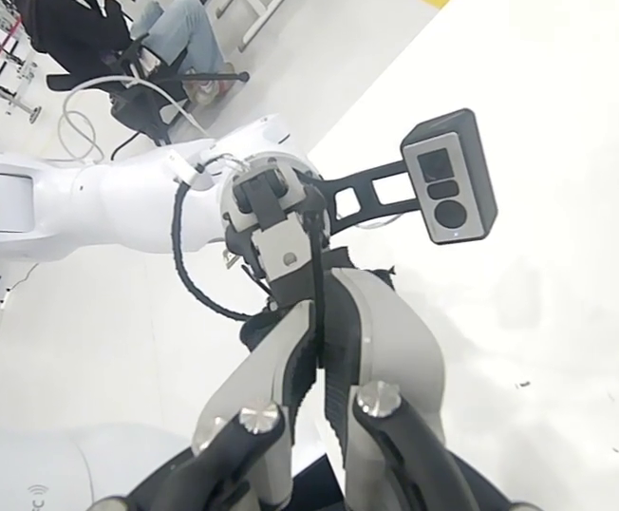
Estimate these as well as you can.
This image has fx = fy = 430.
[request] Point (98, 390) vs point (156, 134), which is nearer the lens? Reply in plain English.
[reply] Point (98, 390) is closer to the camera.
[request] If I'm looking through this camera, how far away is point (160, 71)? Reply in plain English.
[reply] 218 cm from the camera.
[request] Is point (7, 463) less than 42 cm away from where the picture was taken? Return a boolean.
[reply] true
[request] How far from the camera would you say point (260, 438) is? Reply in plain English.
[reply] About 8 cm from the camera.
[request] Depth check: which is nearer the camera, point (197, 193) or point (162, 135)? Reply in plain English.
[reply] The nearer one is point (197, 193).
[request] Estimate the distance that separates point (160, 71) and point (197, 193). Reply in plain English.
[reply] My estimate is 212 cm.
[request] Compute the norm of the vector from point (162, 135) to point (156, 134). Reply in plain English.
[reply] About 6 cm, straight-line.
